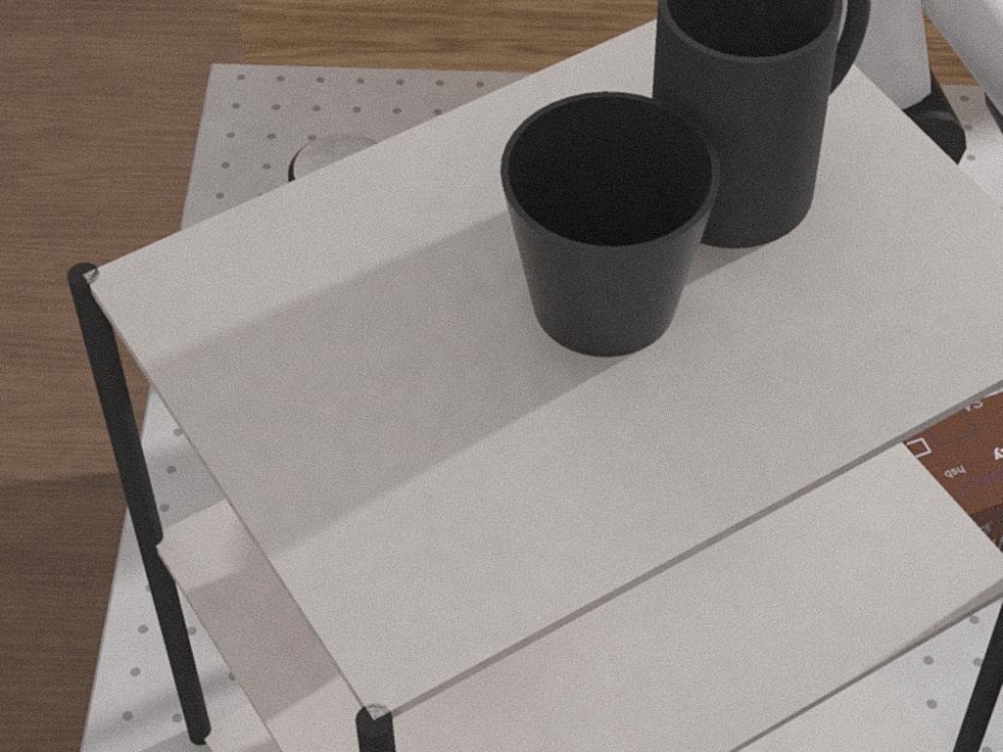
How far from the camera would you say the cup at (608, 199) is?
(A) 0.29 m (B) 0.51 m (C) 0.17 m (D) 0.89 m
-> D
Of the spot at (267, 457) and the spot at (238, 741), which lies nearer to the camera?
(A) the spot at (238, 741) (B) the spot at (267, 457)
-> B
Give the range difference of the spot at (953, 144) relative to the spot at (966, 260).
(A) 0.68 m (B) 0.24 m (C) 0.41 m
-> C
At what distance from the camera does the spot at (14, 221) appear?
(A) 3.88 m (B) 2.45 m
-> B
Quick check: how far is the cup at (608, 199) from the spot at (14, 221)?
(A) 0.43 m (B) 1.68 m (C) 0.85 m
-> B
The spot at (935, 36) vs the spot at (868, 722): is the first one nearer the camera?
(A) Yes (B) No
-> B
